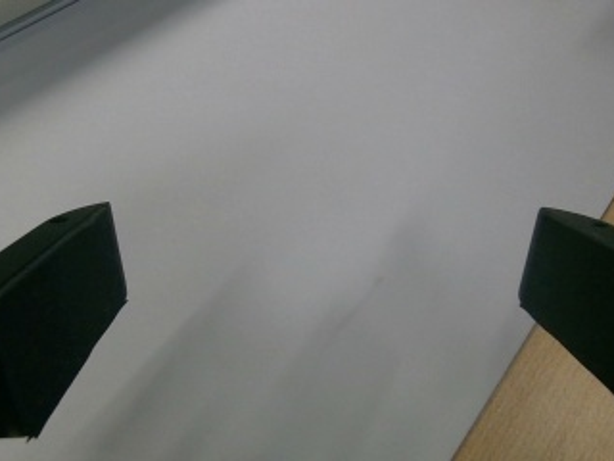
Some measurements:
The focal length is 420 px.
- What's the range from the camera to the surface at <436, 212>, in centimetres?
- ~15.2 cm
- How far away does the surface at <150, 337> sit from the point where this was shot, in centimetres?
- ~12.2 cm
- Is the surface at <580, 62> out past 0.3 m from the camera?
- nope
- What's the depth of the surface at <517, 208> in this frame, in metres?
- ~0.155 m
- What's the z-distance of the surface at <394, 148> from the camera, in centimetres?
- ~16.5 cm
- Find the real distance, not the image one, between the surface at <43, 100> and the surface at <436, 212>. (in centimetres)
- ~16.2 cm
